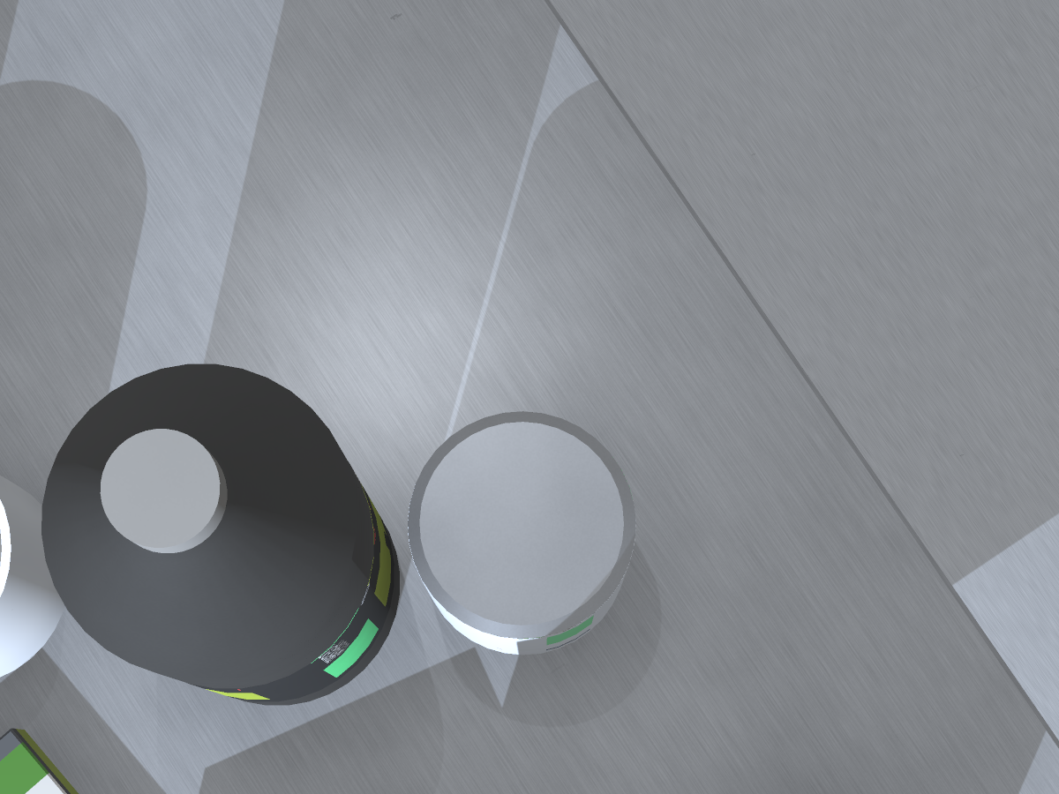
Prompt: closer to camera: the spot at pixel [912, 430] or the bottle at [220, 537]?
Response: The bottle at [220, 537].

Prompt: the spot at pixel [218, 556] further from lens than the can at [521, 531]
Response: No.

Prompt: How far apart, point to point, are the bottle at [220, 537] and the can at [521, 531]? Say it as you would aloud.
Response: Eight inches.

Prompt: Quick one: the spot at pixel [174, 67] or the spot at pixel [7, 563], which is farther out from the camera?
Response: The spot at pixel [174, 67].

Prompt: How far into the scene is the spot at pixel [816, 493], counting from the camera? Say it as you would aloud.
Response: Thirty-nine inches.

